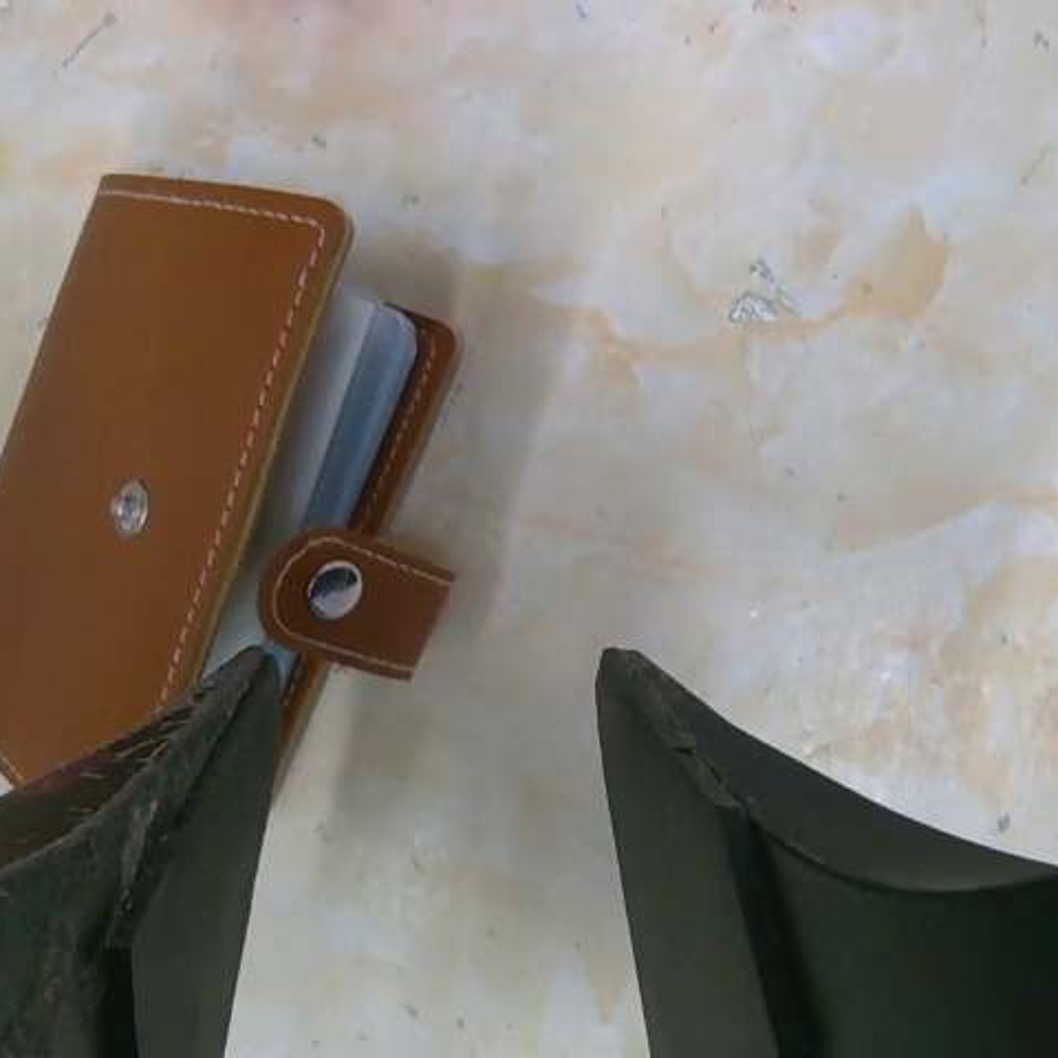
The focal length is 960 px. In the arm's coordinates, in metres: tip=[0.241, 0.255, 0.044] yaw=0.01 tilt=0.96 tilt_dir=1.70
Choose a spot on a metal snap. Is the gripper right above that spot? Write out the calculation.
Metal snap: at (333, 594)
Going straight down, the gripper lands at: (473, 657)
Offset right in the image ≈ -0.018 m
Offset up in the image ≈ 0.011 m
Image right, in the arm's axes = (cos(yaw), sin(yaw)) = (cos(0.01), sin(0.01)) = (1.000, 0.010)
Image up, in the arm's axes = (-sin(yaw), cos(yaw)) = (-0.010, 1.000)
Move = offset right · image right + offset up · image up = -0.018 · (1.000, 0.010) + 0.011 · (-0.010, 1.000) = (-0.018, 0.011) m
New position = tip + move = (0.241, 0.255) + (-0.018, 0.011) = (0.223, 0.266) m
Distance to move = √((-0.018)² + 0.011²) = 0.021 m
Lined up (within 0.02 m)? 0.021 ≥ 0.02, so no
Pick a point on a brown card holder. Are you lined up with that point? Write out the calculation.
Brown card holder: at (87, 596)
Going straight down, the gripper lands at: (473, 657)
Offset right in the image ≈ -0.058 m
Offset up in the image ≈ 0.011 m
Image right, in the arm's axes = (cos(yaw), sin(yaw)) = (cos(0.01), sin(0.01)) = (1.000, 0.010)
Image up, in the arm's axes = (-sin(yaw), cos(yaw)) = (-0.010, 1.000)
Move = offset right · image right + offset up · image up = -0.058 · (1.000, 0.010) + 0.011 · (-0.010, 1.000) = (-0.058, 0.010) m
New position = tip + move = (0.241, 0.255) + (-0.058, 0.010) = (0.183, 0.265) m
Distance to move = √((-0.058)² + 0.010²) = 0.059 m
Lined up (within 0.02 m)? 0.059 ≥ 0.02, so no
